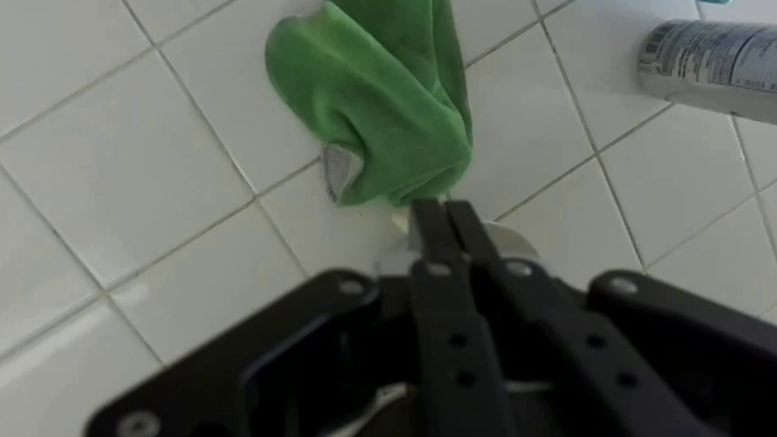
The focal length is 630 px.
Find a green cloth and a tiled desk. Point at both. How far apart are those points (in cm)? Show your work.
Green cloth: at (383, 77), depth ≈ 37.0 cm
Tiled desk: at (60, 173), depth ≈ 37.5 cm
Offset in the image plane ≈ 19.9 cm
Depth offset = 37.5 - 37.0 = 0.5 cm
Distance = √(offset in the image plane² + depth offset²) = √(19.9² + 0.5²) = 19.9 cm
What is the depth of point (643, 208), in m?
0.482
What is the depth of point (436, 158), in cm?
39.1
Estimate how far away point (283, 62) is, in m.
0.380
